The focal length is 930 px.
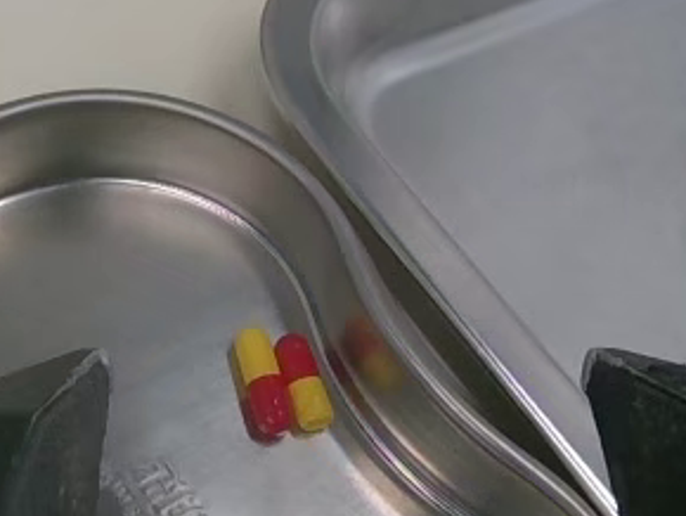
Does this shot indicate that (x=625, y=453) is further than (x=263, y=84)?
No

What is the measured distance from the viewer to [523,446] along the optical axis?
169 mm

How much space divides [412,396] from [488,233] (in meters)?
0.052

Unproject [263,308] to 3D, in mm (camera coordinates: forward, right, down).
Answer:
(180, -15, 10)

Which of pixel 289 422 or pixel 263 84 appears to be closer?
pixel 289 422

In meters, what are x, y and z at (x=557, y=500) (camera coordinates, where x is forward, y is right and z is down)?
(0.164, 0.037, 0.042)

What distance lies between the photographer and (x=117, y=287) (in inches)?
6.85

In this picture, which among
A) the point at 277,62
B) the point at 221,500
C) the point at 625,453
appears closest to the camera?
the point at 625,453

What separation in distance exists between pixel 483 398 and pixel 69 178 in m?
0.092

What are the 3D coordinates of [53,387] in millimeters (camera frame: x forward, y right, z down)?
(85, -27, 12)

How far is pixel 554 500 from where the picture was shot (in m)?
0.164

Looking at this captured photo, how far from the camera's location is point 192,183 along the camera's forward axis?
0.187 metres

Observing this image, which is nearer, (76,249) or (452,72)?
(76,249)

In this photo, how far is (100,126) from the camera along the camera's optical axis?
0.598 ft

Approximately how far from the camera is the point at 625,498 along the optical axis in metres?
0.096

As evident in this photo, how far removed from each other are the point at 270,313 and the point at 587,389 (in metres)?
0.087

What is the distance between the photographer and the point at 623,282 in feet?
0.689

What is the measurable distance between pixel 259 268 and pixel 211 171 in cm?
2.2

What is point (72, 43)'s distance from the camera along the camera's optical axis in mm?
209

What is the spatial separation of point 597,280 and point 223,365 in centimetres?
8.7

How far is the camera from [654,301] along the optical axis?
0.687 ft

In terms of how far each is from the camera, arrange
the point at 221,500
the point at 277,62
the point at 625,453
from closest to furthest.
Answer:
the point at 625,453, the point at 221,500, the point at 277,62

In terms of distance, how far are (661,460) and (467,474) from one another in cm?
8.3
